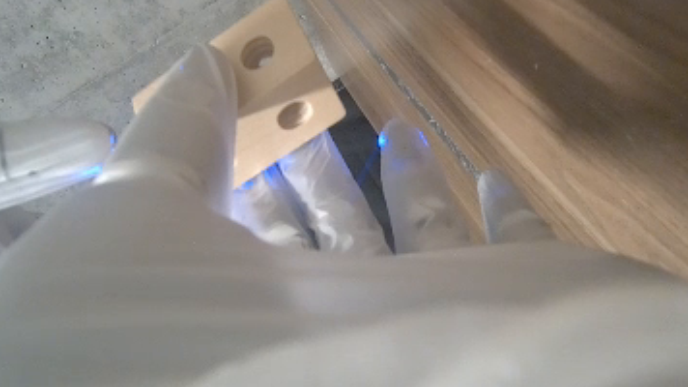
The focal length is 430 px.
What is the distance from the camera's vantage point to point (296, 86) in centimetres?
14.3

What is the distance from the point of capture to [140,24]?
0.74m

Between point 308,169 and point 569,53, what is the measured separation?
0.11 m

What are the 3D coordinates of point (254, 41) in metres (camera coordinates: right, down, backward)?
(-0.029, -0.045, -0.145)

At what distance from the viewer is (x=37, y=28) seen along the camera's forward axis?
0.68 m

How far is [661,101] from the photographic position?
13.9 centimetres

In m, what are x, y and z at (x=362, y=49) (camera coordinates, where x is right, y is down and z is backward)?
(0.023, -0.158, -0.529)

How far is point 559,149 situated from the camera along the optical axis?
0.698ft

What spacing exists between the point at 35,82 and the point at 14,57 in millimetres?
44

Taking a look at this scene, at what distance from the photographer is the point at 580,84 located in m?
0.17

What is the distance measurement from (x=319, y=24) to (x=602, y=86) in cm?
62.5

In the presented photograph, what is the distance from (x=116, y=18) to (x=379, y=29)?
510 mm

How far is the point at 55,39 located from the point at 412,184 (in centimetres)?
75.6

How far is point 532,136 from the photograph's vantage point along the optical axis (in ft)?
0.76

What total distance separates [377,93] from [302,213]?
42.1cm

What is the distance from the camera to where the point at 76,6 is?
2.237 ft

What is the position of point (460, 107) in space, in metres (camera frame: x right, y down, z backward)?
(0.085, -0.056, -0.314)

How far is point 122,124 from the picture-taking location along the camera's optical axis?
83.2 cm
